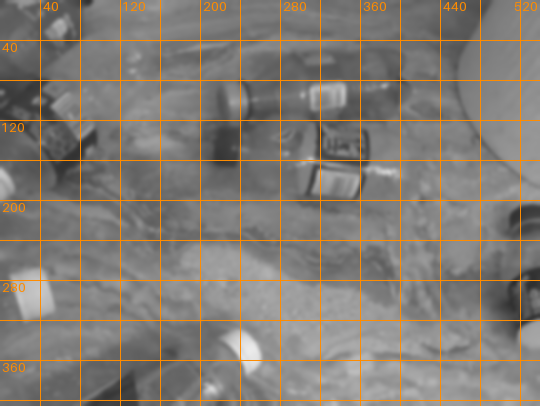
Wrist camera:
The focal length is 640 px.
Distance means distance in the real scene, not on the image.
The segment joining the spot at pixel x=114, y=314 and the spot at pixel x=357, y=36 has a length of 36.6 centimeters.
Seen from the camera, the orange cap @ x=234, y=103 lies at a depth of 49.4 centimeters.
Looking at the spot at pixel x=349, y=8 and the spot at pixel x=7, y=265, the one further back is the spot at pixel x=349, y=8.
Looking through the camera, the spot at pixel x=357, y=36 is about 63.1 centimeters away.
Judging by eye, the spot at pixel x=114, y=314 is 42.3 centimeters from the camera.
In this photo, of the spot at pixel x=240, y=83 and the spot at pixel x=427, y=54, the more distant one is the spot at pixel x=427, y=54.
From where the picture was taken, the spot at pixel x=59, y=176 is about 42.9 centimeters away.
